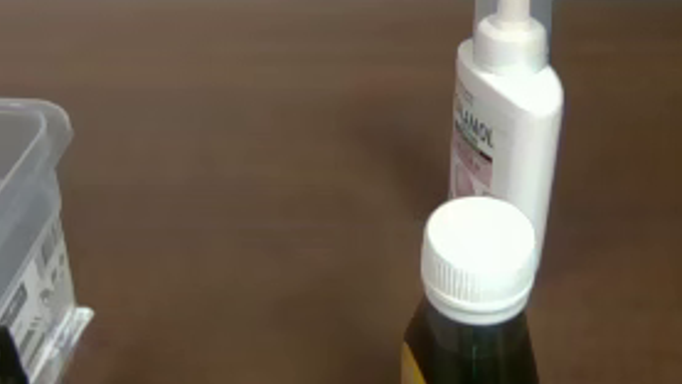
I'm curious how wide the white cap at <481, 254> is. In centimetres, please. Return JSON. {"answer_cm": 2.9}
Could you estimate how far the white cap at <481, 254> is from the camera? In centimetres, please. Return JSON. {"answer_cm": 20.2}
